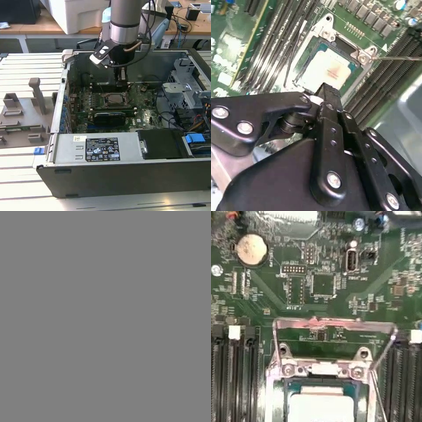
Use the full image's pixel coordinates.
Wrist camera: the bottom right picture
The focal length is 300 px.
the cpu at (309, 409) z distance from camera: 7.9 inches
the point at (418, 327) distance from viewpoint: 8.3 inches
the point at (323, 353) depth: 8.2 inches
